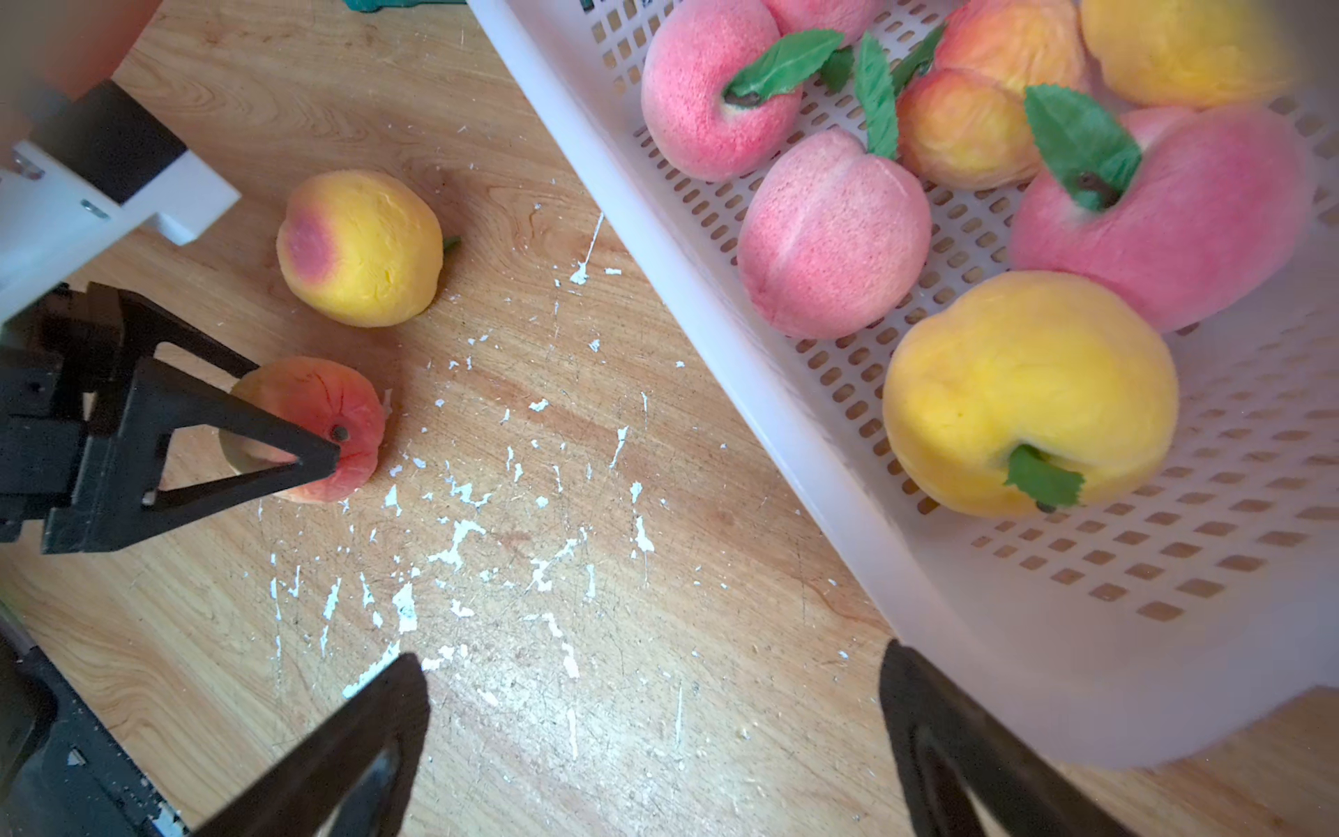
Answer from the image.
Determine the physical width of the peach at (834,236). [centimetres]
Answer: I'd put it at 6.9 cm.
